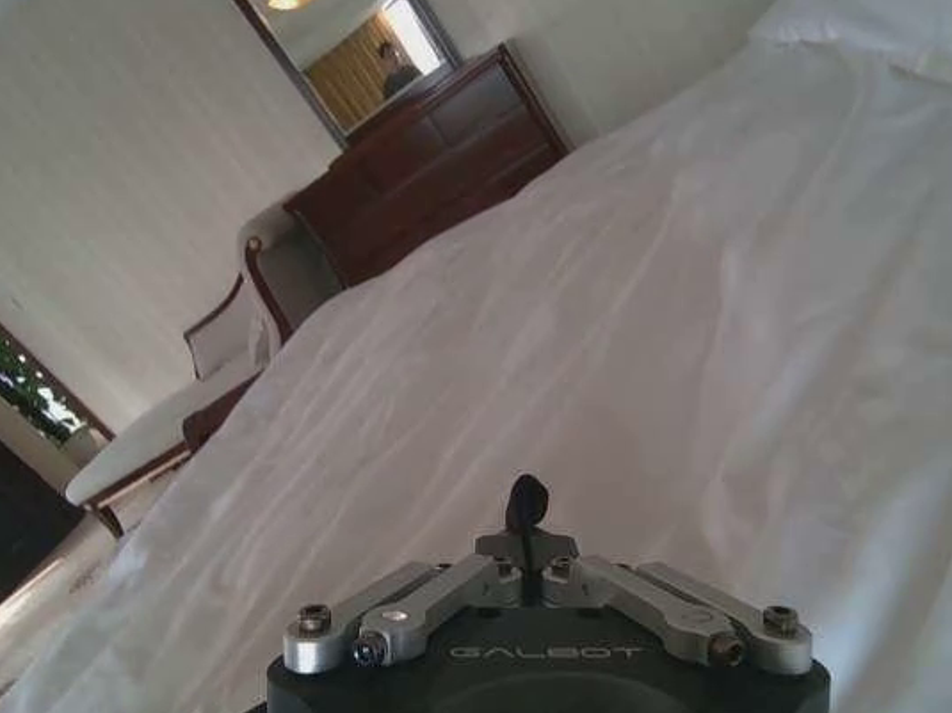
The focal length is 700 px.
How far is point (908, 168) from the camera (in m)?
0.530
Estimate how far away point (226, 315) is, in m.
3.750
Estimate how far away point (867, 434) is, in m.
0.349
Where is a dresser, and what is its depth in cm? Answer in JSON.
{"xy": [451, 150], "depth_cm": 288.7}
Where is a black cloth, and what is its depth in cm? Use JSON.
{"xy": [395, 80], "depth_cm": 319.3}
